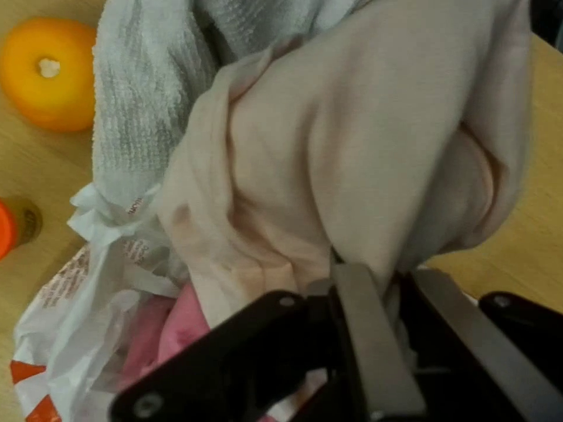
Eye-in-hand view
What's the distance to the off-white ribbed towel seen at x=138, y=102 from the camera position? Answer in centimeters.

About 28.8 cm from the camera.

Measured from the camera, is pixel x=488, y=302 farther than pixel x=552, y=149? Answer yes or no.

no

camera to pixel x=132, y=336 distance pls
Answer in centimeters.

The depth is 26.5 cm.

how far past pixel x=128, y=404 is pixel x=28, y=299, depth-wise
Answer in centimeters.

That's about 26.8 cm.

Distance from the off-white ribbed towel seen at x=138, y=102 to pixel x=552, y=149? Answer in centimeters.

32.5 cm or so.

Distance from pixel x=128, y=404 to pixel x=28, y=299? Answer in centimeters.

32.2 cm

